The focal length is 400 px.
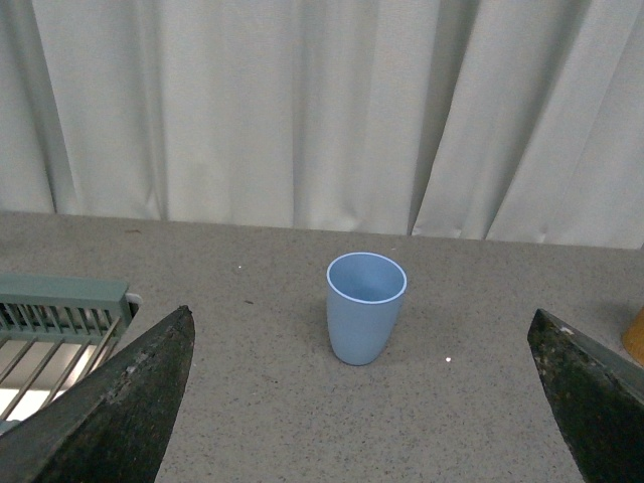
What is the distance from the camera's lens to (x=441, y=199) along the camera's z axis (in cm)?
61.8

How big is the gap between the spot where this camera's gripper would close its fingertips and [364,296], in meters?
0.351

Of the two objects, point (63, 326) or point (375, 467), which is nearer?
point (375, 467)

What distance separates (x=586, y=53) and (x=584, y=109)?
7.1cm

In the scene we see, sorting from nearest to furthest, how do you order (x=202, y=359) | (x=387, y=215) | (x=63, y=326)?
(x=202, y=359)
(x=63, y=326)
(x=387, y=215)

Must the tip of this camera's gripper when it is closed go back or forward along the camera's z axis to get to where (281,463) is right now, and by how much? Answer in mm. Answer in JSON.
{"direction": "forward", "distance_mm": 239}

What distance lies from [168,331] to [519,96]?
23.33 inches

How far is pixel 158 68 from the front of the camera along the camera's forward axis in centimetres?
52.9

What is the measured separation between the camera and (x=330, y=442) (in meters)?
0.359

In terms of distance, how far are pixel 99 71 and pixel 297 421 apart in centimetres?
50.3

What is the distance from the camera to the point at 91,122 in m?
0.564

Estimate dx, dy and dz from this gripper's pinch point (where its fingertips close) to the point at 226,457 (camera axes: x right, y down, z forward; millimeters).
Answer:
(-91, 161, 240)

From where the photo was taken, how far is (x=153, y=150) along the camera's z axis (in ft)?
1.971

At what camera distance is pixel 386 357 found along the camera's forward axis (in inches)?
17.52

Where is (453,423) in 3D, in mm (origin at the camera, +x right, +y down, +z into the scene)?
(126, 168, 383)

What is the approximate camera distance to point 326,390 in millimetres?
404

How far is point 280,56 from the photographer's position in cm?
50.9

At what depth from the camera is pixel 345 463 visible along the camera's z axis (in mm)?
344

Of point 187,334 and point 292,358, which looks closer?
point 187,334

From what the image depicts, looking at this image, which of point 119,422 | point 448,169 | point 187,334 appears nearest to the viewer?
point 119,422

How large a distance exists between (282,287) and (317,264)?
2.87 inches

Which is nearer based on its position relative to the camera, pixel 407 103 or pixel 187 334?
pixel 187 334

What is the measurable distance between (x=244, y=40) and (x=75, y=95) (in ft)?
0.810

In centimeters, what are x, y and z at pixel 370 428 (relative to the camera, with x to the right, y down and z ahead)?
(4.6, 16.8, 37.4)

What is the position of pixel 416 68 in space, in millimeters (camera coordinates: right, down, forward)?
(120, -228, 509)

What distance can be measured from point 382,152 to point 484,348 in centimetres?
29.5

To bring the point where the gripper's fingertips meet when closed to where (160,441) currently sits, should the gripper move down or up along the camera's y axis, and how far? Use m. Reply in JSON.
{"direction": "down", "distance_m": 0.022}
